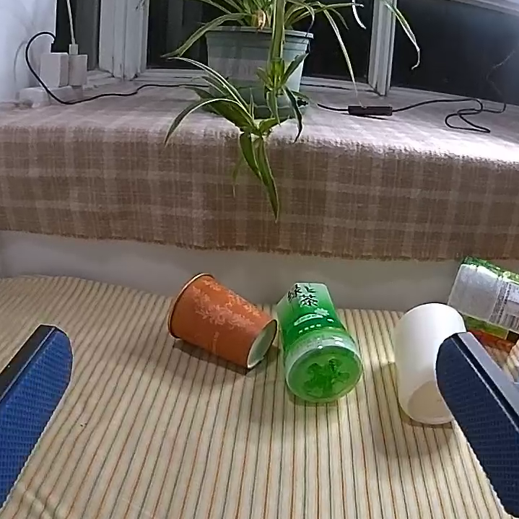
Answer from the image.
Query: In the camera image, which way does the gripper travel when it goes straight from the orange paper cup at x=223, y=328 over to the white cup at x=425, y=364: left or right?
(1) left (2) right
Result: 2
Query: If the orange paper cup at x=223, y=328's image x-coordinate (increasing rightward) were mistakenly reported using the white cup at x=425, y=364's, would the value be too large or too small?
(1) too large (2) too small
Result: 1
